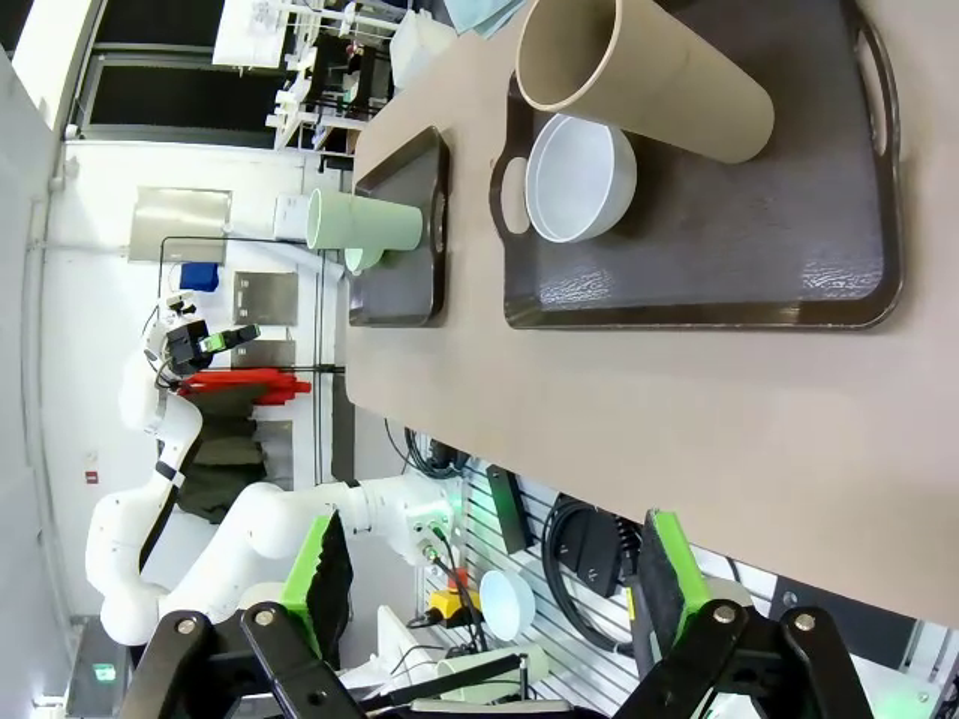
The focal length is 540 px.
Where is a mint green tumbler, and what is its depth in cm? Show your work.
Pixel: (363, 223)
Edge pixels: (364, 249), (366, 198)
Apparent size = sqrt((366 - 364)^2 + (249 - 198)^2) = 51 px
Physical size ≈ 7.4 cm
Distance from the camera = focal length * physical size / apparent size = 540 * 7.4 / 51 = 78.4 cm
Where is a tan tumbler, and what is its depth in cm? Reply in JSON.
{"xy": [660, 83], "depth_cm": 23.3}
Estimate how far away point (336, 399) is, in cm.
435.1
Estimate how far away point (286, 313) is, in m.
3.948
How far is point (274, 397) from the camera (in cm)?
394.9
